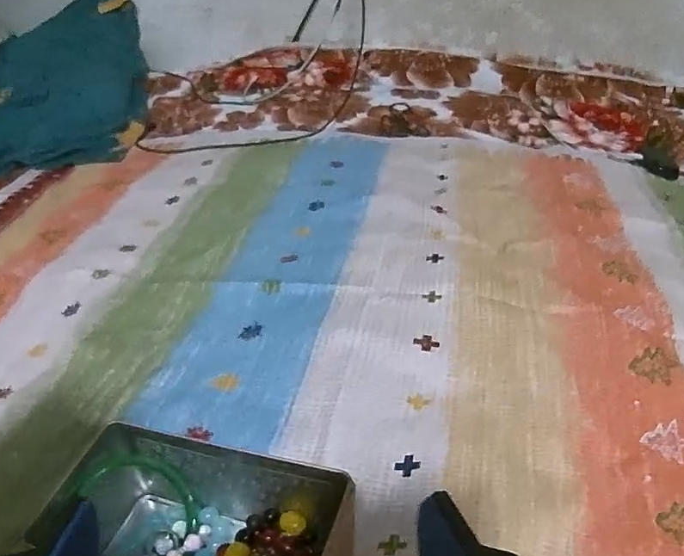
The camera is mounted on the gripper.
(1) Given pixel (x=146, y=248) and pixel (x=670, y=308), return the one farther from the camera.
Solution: Pixel (x=146, y=248).
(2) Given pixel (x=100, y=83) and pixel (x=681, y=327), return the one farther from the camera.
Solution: Pixel (x=100, y=83).
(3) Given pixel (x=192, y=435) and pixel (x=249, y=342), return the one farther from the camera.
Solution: Pixel (x=249, y=342).
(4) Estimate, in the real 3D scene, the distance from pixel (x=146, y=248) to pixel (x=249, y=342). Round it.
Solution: Around 0.21 metres.
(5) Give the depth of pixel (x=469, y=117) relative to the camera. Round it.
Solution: Around 0.84 metres.
